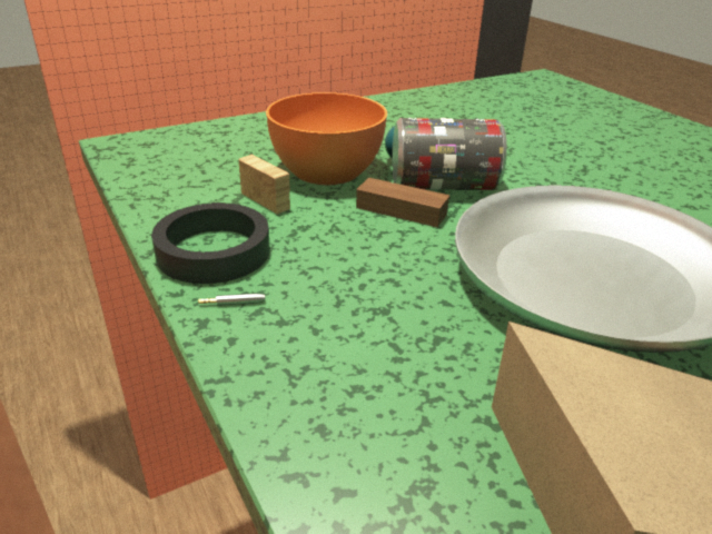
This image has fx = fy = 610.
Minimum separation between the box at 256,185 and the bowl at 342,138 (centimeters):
2.8 centimeters
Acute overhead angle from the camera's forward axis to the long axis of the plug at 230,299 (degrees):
81 degrees
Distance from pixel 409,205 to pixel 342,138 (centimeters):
9.7 centimeters
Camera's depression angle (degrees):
33 degrees
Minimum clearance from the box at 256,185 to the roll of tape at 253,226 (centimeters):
3.7 centimeters
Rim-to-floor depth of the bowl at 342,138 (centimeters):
6.6 centimeters
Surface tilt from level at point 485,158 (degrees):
73 degrees
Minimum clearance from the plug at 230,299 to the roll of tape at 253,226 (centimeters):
2.6 centimeters
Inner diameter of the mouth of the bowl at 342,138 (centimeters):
12.5 centimeters
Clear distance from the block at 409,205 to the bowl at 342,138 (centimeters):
2.0 centimeters
